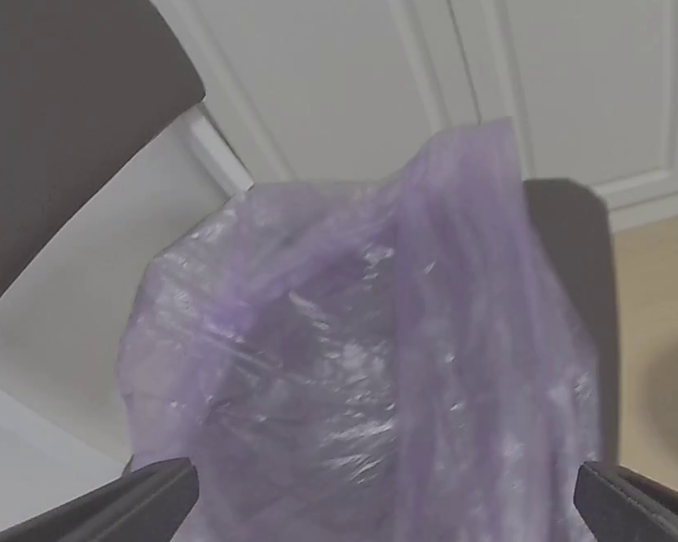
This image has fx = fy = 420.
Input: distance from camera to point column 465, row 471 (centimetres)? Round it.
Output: 18 centimetres.
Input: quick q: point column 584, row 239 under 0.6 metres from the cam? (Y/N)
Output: Y
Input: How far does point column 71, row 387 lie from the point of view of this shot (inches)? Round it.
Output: Looks like 22 inches.
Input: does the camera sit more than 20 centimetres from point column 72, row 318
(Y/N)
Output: Y
